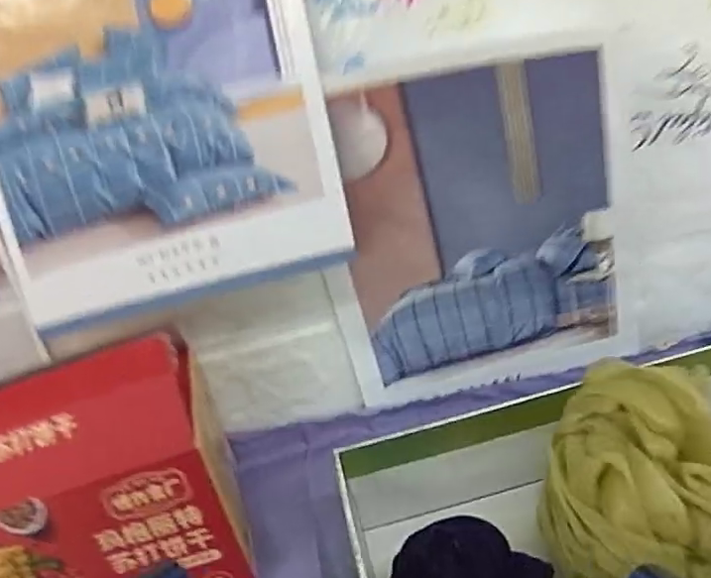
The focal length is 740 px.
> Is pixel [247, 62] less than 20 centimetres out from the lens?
No.
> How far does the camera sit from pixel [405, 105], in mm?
~419 millimetres.
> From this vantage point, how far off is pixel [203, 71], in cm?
~40.2 centimetres.
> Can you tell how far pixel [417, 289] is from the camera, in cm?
~48.8 centimetres.
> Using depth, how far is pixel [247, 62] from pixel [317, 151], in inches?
~2.6 inches.
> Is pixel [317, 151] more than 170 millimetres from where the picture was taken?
Yes.
